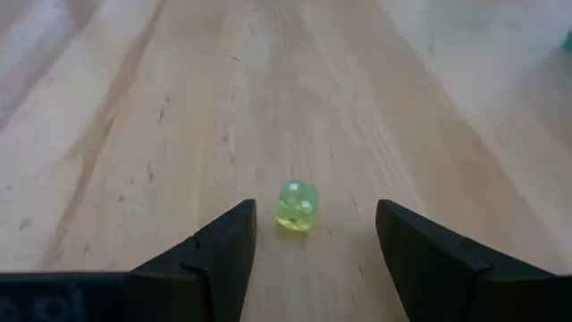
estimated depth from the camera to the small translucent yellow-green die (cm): 10
